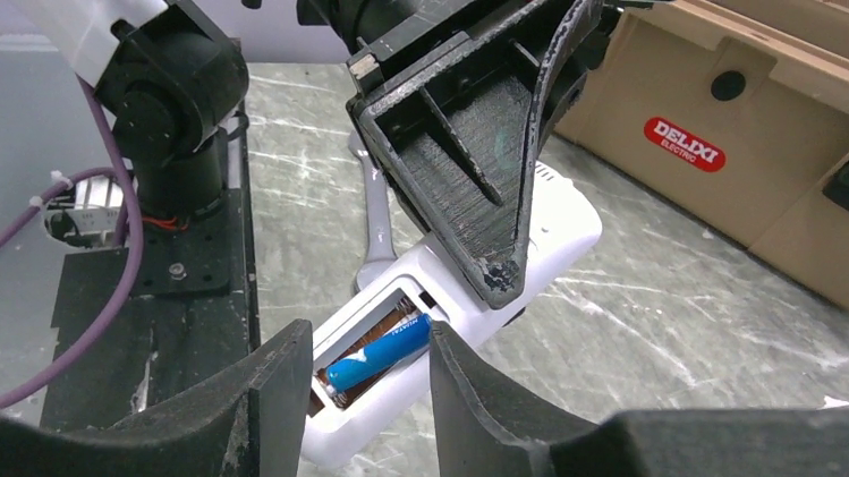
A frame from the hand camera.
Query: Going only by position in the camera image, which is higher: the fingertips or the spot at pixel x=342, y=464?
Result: the fingertips
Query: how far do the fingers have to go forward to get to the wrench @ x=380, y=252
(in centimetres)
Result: 19
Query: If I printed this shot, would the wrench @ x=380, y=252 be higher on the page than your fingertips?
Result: yes
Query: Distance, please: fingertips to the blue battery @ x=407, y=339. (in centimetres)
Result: 3
